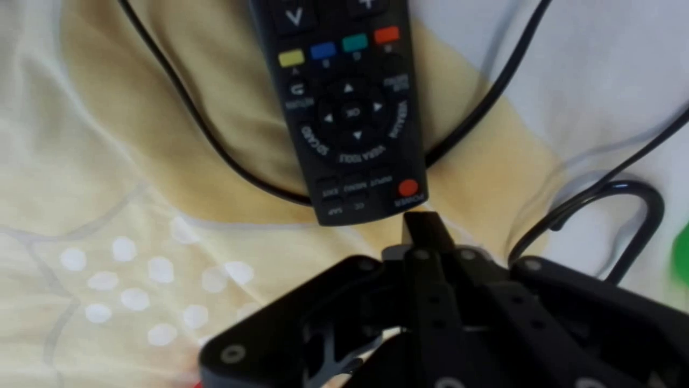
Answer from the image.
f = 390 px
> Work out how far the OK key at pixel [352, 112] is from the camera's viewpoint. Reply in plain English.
It's roughly 141 mm from the lens.
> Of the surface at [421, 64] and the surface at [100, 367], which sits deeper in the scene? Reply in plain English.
The surface at [100, 367] is deeper.
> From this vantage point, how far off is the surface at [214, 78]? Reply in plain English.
It's roughly 143 mm from the lens.
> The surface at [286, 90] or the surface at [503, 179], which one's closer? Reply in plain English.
The surface at [286, 90], I think.
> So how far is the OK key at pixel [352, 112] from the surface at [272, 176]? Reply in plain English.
About 49 mm apart.
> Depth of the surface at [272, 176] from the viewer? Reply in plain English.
I'd say 168 mm.
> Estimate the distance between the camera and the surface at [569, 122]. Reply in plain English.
I'd say 169 mm.
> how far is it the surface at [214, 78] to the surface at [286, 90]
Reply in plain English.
About 29 mm.
